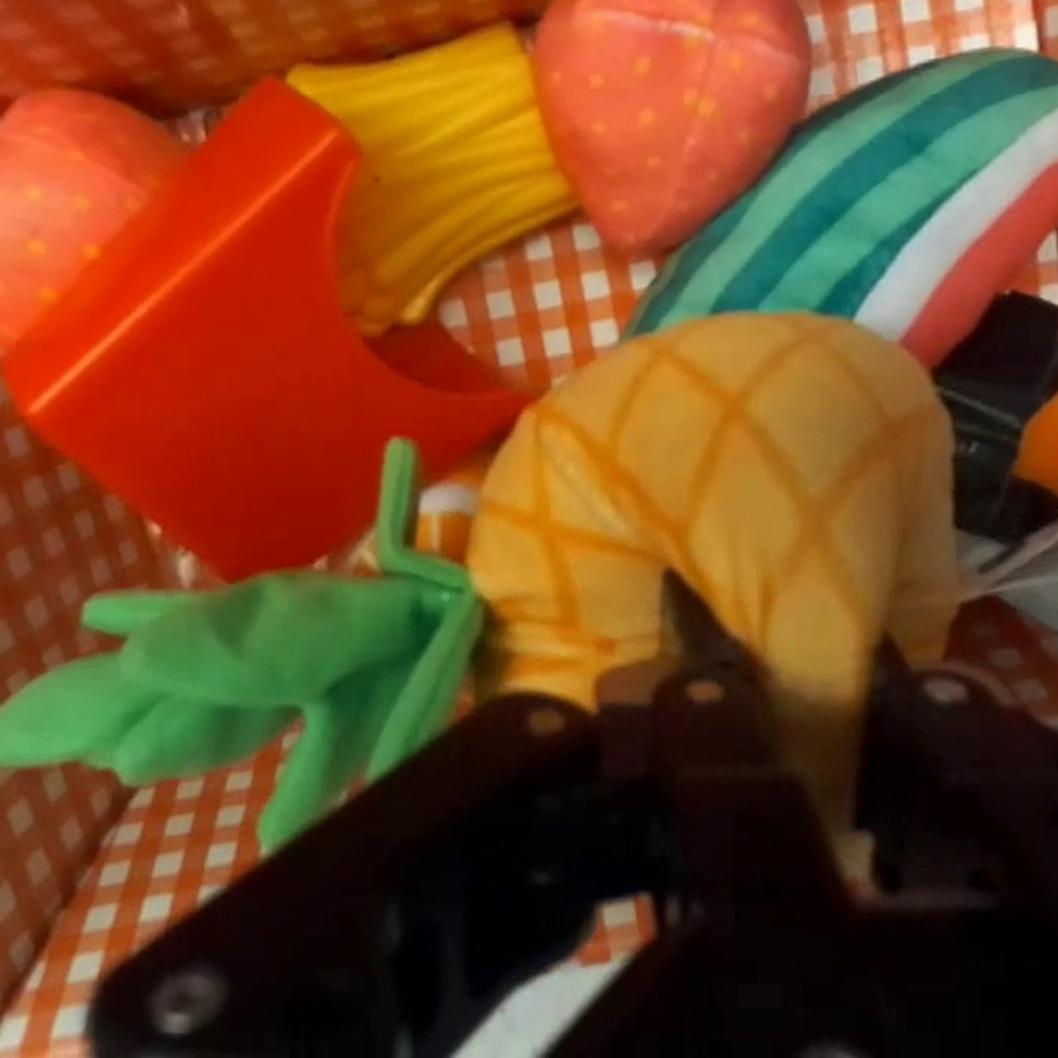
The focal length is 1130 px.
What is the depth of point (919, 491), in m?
0.155
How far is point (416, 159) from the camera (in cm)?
20.8
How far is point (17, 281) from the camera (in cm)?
19.2
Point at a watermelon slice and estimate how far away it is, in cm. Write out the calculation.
Position in the image: (874, 192)
Opposite edges: (792, 136), (976, 319)
Apparent size = √((976 - 792)² + (319 - 136)²) = 260 px
True size ≈ 4.5 cm
Distance = focal length × true size / apparent size = 1130 × 4.5 / 260 = 19.6 cm
